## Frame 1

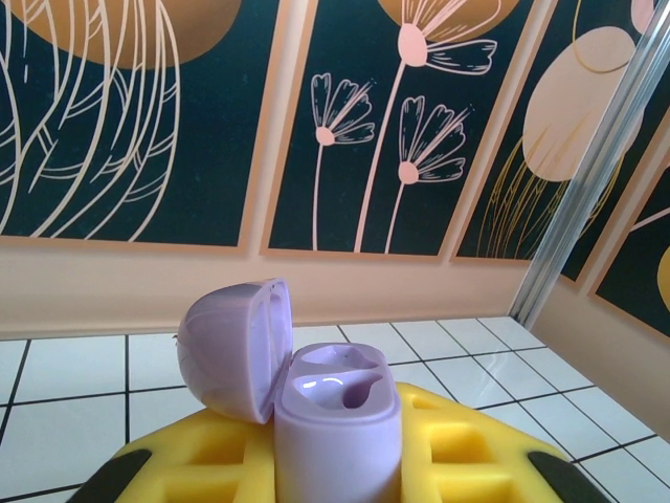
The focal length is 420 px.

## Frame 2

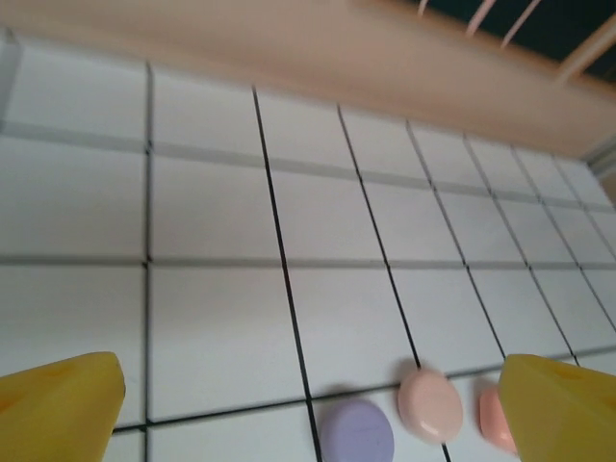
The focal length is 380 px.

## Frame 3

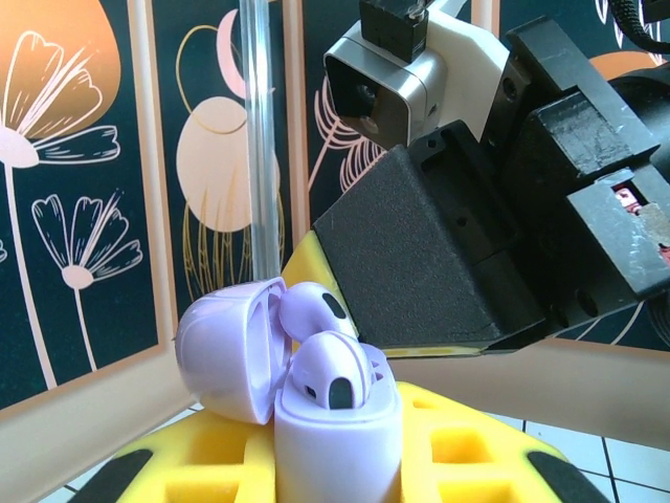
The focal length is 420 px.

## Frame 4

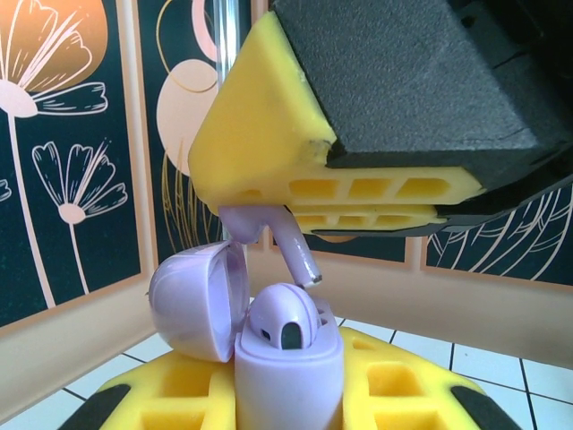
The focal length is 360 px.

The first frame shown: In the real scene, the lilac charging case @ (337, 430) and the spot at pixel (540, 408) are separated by 63.7 centimeters, point to point.
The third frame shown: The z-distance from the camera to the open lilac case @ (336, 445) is 6.3 centimeters.
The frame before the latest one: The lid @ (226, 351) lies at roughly 7.2 centimeters from the camera.
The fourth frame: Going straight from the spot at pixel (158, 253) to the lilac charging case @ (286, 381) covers 68.5 centimeters.
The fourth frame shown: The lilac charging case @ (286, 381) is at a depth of 6.5 centimeters.
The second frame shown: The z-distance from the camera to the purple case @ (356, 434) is 23.8 centimeters.
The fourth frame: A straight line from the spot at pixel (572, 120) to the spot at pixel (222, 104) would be 6.7 centimeters long.
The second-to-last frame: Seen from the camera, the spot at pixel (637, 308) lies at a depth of 60.0 centimeters.
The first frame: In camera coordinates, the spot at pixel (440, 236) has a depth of 70.3 centimeters.
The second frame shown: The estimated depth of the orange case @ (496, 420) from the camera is 28.2 centimeters.
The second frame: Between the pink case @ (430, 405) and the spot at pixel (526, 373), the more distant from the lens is the pink case @ (430, 405).
